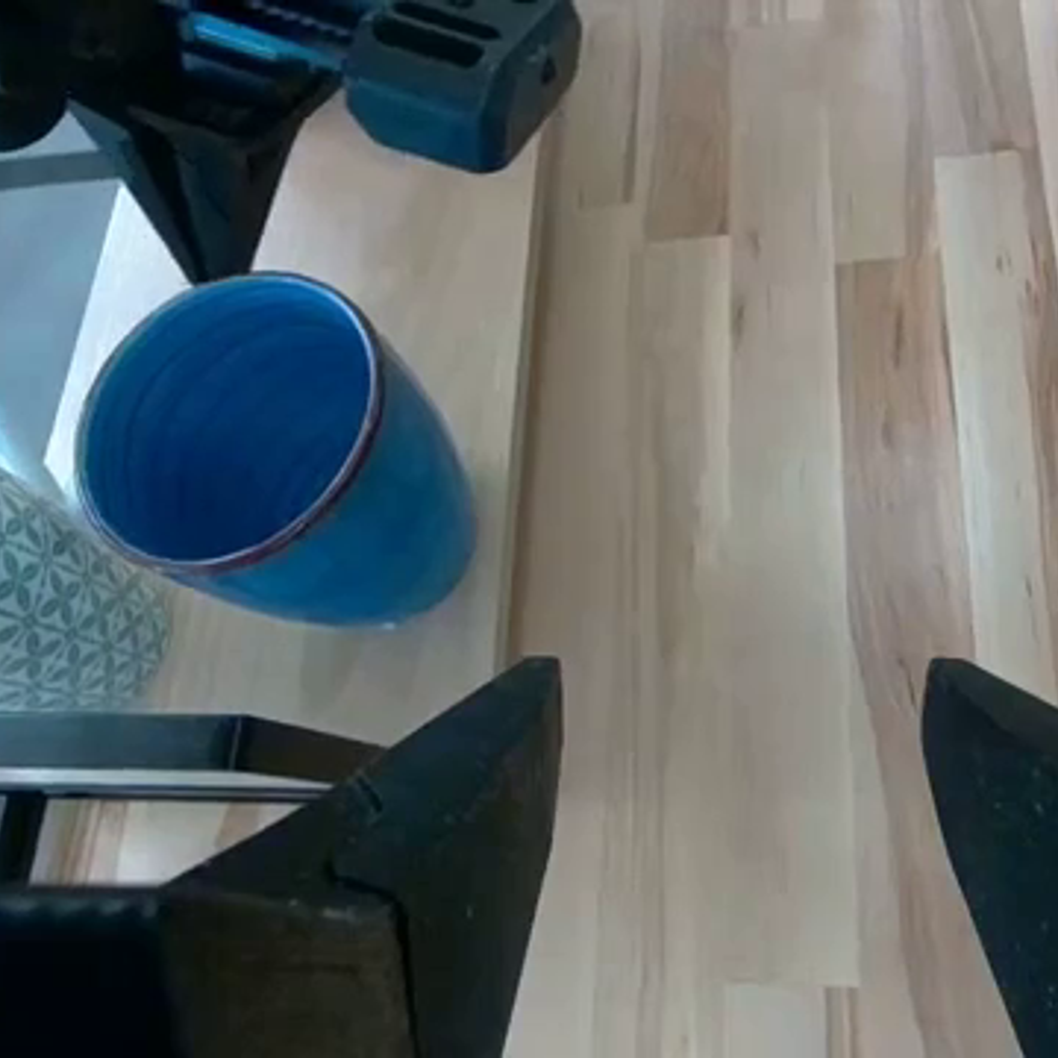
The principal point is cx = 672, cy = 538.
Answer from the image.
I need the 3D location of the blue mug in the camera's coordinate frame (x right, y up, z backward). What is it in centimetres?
(-11.9, 2.1, -28.2)
